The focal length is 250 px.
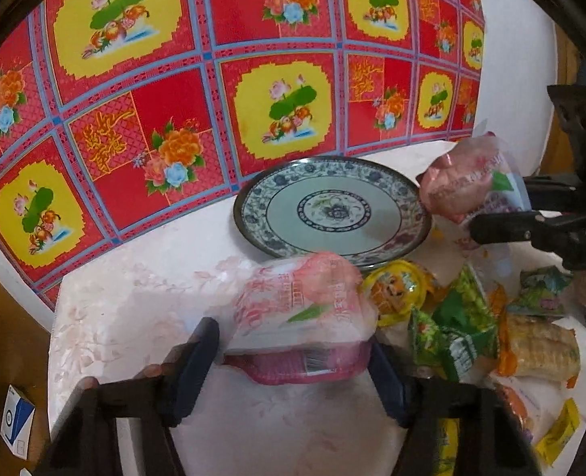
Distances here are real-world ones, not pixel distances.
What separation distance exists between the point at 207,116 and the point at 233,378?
0.713 ft

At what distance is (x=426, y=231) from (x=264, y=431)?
0.574ft

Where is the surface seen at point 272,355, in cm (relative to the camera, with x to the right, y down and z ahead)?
(-0.8, 4.8, 9.2)

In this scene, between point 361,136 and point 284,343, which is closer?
point 284,343

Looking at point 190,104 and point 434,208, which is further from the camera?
point 190,104

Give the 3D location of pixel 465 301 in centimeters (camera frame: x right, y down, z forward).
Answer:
(9.2, 3.2, 10.4)

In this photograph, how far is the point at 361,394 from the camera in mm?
106

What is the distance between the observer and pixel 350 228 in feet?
0.66

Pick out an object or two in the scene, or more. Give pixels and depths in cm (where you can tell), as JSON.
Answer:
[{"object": "blue-patterned plate", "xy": [333, 212], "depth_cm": 22.0}, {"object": "pink pouch", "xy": [301, 305], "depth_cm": 10.3}, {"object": "cracker pack", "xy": [543, 351]}, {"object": "yellow jelly cup", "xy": [398, 291], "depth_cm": 13.2}, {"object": "green pea packet", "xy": [454, 325], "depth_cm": 10.0}]

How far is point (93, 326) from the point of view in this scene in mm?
140

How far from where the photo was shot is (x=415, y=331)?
0.11 meters

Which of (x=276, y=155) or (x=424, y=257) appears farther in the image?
(x=276, y=155)

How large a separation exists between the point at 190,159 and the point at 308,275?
17.4 cm

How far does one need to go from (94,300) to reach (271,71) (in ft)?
0.89

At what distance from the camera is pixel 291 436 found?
92mm

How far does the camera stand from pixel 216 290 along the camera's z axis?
0.543 ft

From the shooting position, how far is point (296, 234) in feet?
0.66

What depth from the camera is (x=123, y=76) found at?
137 mm
